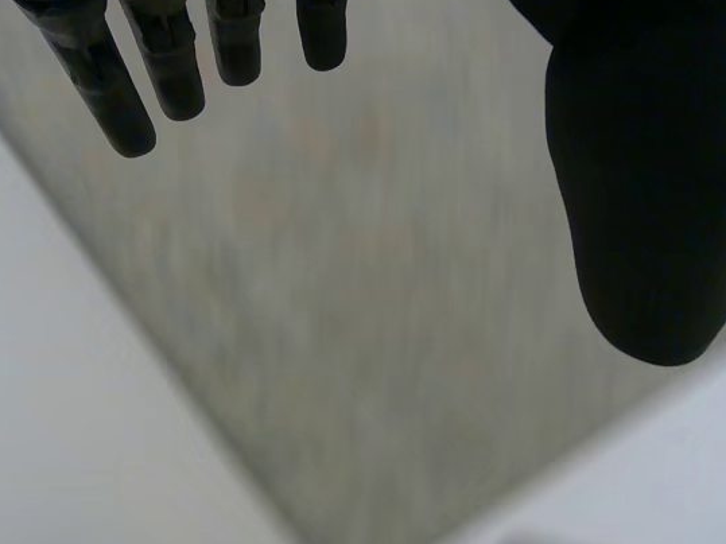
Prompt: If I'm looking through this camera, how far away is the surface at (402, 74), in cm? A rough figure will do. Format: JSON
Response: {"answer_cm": 54}

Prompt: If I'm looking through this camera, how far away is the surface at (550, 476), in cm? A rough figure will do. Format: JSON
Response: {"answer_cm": 57}

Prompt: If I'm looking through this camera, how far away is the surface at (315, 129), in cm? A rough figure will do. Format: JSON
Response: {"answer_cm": 55}

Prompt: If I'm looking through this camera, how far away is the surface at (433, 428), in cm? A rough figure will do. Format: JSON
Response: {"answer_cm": 57}

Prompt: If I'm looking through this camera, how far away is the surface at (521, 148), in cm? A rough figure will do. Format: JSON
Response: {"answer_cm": 55}

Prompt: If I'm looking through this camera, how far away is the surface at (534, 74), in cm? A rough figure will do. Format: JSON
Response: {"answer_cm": 55}

